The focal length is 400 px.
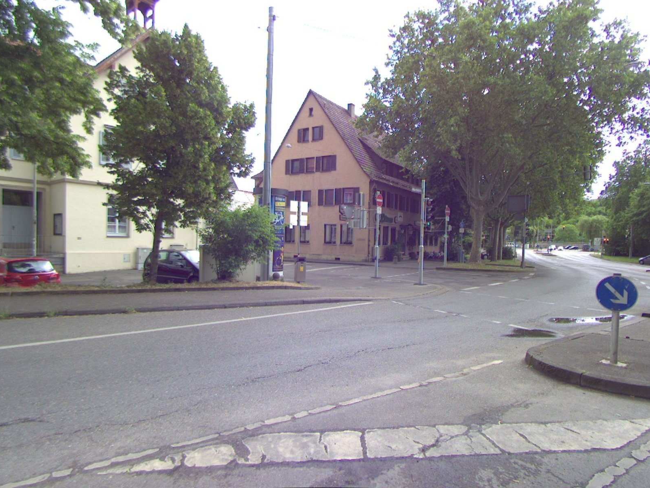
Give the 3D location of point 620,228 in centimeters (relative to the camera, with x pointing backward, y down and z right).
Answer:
(-7183, -270, 5314)

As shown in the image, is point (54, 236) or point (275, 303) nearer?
point (275, 303)

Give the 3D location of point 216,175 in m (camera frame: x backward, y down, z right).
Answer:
(-11.01, -1.81, -2.98)

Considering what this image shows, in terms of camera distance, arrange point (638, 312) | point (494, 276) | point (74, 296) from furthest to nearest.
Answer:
point (494, 276) > point (638, 312) > point (74, 296)

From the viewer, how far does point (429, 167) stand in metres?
36.3

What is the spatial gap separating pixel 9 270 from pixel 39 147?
3739mm

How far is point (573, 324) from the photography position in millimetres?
8075

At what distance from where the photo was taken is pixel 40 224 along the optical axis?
21.6 metres

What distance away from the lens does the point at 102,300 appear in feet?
27.5

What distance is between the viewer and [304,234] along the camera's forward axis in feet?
134

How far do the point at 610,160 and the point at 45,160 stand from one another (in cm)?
8962

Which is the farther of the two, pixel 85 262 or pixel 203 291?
pixel 85 262

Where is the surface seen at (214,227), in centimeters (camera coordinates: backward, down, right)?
(-1200, -46, -331)

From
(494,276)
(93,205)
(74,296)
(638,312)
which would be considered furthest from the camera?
(93,205)

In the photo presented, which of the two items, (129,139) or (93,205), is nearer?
(129,139)

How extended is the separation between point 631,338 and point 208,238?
10.7 meters

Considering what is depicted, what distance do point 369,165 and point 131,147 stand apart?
25.3 m

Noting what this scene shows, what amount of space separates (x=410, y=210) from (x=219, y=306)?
33534 millimetres

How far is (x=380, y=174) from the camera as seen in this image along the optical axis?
1353 inches

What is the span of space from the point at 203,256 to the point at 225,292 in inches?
151

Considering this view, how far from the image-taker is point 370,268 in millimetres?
23795

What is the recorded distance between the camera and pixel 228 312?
829cm

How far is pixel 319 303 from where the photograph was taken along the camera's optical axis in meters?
9.74
